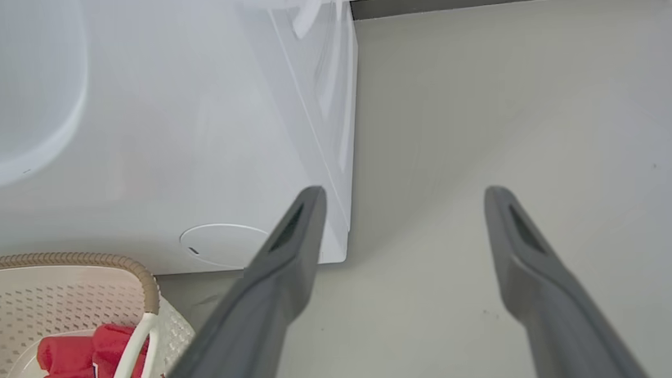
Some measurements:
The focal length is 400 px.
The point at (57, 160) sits 0.352m from the camera.
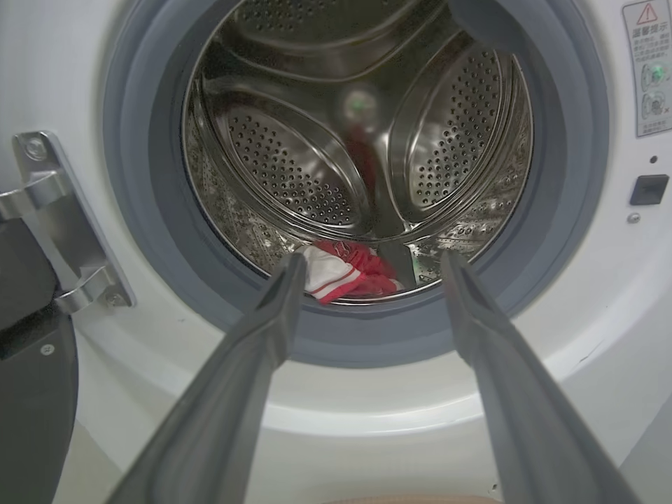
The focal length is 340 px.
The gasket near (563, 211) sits 0.226m from the camera.
